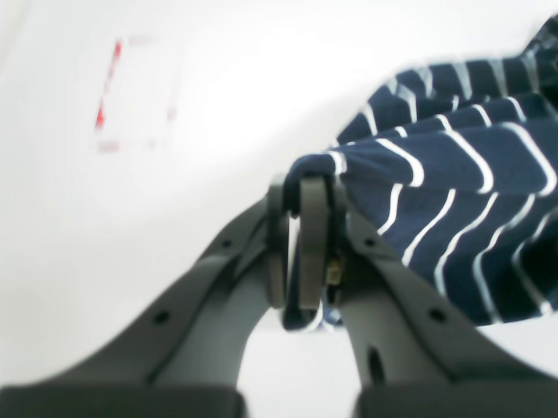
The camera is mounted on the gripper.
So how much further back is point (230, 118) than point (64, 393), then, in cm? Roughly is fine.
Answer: 26 cm
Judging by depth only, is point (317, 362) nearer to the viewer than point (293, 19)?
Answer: Yes
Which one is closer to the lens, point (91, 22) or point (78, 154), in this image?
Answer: Point (78, 154)
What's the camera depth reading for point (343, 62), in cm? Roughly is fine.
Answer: 31 cm
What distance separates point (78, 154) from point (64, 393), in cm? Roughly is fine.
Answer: 33 cm
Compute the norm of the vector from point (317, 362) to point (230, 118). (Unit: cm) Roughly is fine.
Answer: 22 cm
